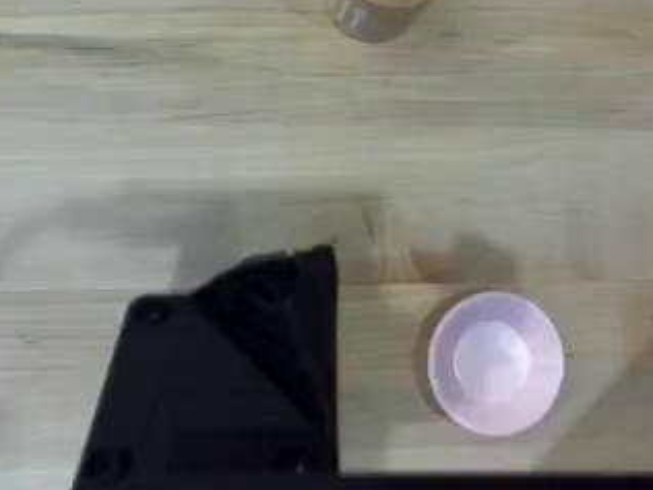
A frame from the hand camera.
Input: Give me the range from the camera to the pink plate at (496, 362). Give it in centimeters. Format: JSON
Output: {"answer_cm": 43}
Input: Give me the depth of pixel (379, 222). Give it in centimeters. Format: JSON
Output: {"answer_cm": 43}
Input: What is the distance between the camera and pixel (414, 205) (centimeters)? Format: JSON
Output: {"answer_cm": 43}
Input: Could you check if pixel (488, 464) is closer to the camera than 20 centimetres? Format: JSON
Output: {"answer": false}
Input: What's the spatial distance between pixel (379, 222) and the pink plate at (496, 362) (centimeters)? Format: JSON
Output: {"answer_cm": 10}
